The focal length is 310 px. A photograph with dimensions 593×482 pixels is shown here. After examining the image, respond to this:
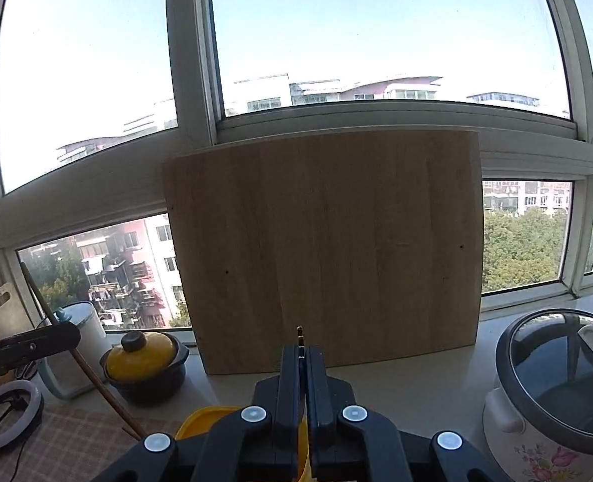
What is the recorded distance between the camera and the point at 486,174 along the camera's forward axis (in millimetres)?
516

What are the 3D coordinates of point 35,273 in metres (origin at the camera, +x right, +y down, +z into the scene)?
(-0.759, 0.071, 0.655)

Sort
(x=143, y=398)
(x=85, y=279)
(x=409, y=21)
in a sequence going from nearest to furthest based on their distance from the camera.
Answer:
(x=143, y=398)
(x=409, y=21)
(x=85, y=279)

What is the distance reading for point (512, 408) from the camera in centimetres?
23.3

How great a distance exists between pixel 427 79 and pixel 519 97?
0.246m

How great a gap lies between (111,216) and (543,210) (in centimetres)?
99.8

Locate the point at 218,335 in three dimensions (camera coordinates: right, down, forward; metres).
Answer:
(-0.144, 0.171, 0.535)

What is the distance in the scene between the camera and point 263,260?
506 mm

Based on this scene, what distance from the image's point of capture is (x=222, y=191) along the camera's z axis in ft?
1.602

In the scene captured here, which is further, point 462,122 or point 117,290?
point 117,290

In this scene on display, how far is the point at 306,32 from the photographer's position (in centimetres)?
50.2

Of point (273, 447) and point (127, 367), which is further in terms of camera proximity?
point (127, 367)

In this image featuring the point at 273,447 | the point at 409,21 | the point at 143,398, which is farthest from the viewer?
the point at 409,21

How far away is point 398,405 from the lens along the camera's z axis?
42.4cm

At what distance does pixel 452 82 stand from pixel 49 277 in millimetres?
1105

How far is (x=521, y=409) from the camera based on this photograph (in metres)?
0.218

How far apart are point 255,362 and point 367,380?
8.24 inches

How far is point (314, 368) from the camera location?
0.332 ft

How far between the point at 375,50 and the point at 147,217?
1.866ft

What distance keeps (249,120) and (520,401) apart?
1.924 feet

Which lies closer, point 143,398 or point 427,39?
point 143,398

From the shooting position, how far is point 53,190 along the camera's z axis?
52.1cm

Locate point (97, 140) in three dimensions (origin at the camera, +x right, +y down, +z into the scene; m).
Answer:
(-0.410, -0.220, 0.522)
